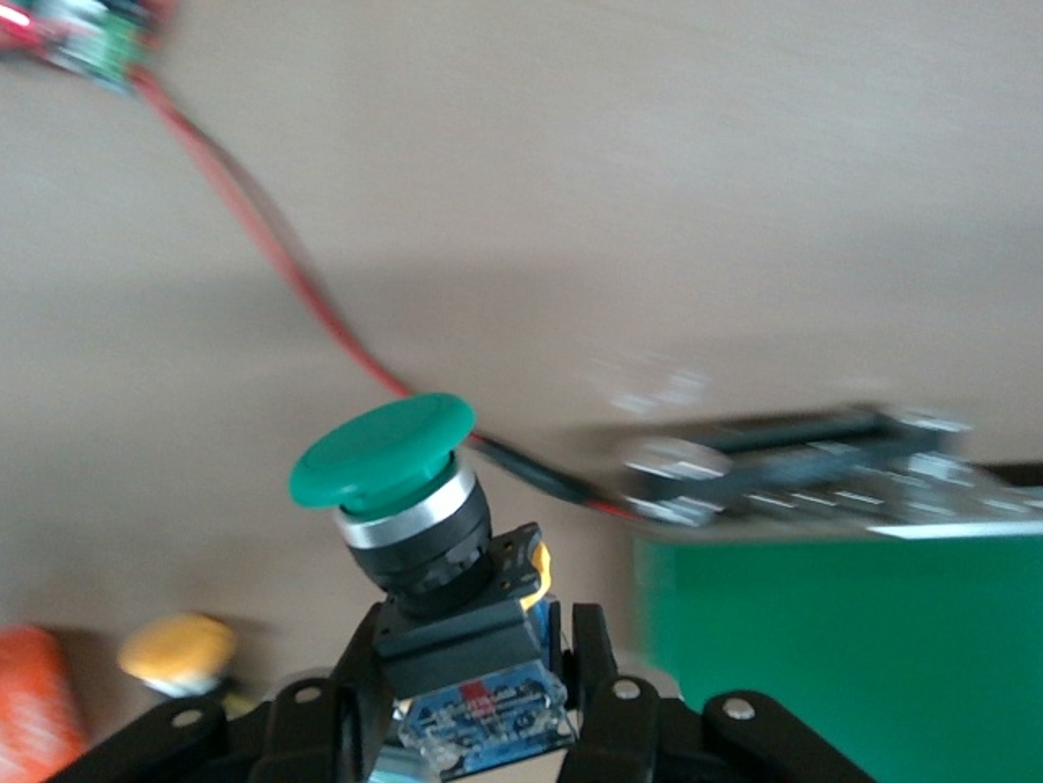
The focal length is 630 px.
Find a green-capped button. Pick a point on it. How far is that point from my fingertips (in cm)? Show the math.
Where the fingertips would meet: at (486, 637), depth ≈ 16.4 cm
Green-capped button: at (382, 460), depth ≈ 11.7 cm
Ahead = object depth − fingertip depth = 11.7 − 16.4 = -4.7 cm
Right of the fingertips ≈ -1.7 cm
Down from the fingertips ≈ -5.1 cm
Distance = √(ahead² + right² + down²) = √((-4.7)² + (-1.7)² + (-5.1)²) = 7.1 cm
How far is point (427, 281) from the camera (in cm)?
25.6
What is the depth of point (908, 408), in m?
0.264
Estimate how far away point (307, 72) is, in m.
0.235
